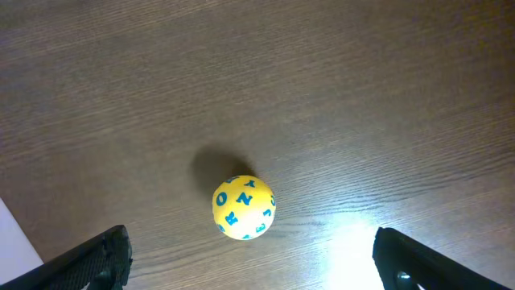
width of the yellow ball at <244, 200>	6 cm
